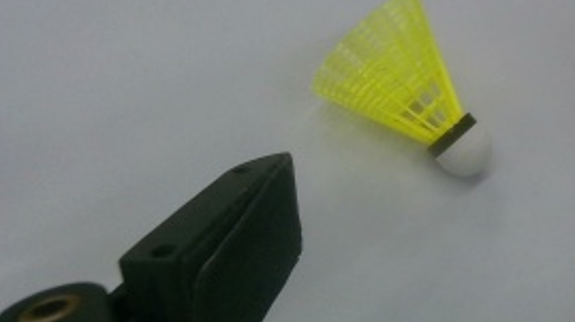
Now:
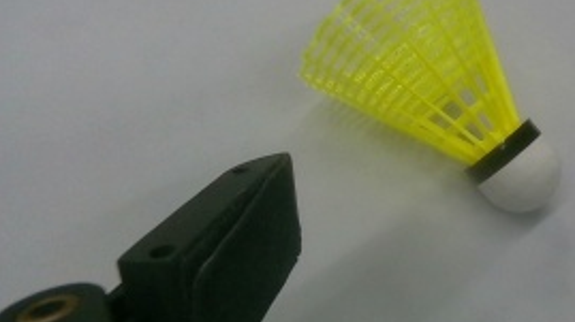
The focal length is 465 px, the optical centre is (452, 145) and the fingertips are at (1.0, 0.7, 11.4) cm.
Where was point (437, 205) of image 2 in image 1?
[407, 175]
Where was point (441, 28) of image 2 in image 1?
[407, 55]
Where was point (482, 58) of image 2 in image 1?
[435, 73]
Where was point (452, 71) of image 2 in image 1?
[415, 83]
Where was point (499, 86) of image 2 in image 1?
[447, 91]
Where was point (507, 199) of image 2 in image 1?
[455, 167]
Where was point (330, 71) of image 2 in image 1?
[333, 85]
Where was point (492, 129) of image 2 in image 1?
[443, 119]
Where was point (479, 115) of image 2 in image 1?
[434, 110]
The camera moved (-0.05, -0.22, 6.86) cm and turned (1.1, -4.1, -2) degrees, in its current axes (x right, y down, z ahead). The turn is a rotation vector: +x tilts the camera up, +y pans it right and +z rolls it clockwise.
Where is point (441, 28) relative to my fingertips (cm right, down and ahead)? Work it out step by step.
Same point in image 1: (407, 55)
Lens distortion: small
With the camera's turn undone = (407, 55) rotated by (-1.1, 4.1, 2) degrees = (443, 64)
Disparity in y = 64 - 28 = 36 px
Pixels from centre = 64 - 145 = -81 px
Depth = (focal length × move down - pixels from centre × move ahead) / disparity = (465 × (-0.22) - (-81) × 6.86) / 36 = (-102.3 - (-555.66)) / 36 = 453.36 / 36 = 12.6 cm
Right of the camera = (x - centre x) × depth / focal length = (441 - 452) × 12.6 / 465 = -0.3 cm
Down from the camera = (y - centre y) × depth / focal length = (28 - 145) × 12.6 / 465 = -3.2 cm
From the fingertips = (right, down, depth) - fingertips = (-0.3, -3.2, 12.6) - (1.0, 0.7, 11.4) = (-1.3, -3.9, 1.2) cm
If I closed now, would that point be between the fingertips? no
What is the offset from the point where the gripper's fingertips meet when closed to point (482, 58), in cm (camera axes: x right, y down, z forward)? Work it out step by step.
Same point in image 1: (435, 73)
Lens distortion: small
With the camera's turn undone = (435, 73) rotated by (-1.1, 4.1, 2) degrees = (471, 82)
Disparity in y = 82 - 58 = 24 px
Pixels from centre = 82 - 145 = -63 px
Depth = (focal length × move down - pixels from centre × move ahead) / disparity = (465 × (-0.22) - (-63) × 6.86) / 24 = (-102.3 - (-432.18)) / 24 = 329.88 / 24 = 13.7 cm
Right of the camera = (x - centre x) × depth / focal length = (482 - 452) × 13.7 / 465 = 0.9 cm
Down from the camera = (y - centre y) × depth / focal length = (58 - 145) × 13.7 / 465 = -2.6 cm
From the fingertips = (right, down, depth) - fingertips = (0.9, -2.6, 13.7) - (1.0, 0.7, 11.4) = (-0.1, -3.3, 2.3) cm
If I closed now, would that point be between the fingertips? no
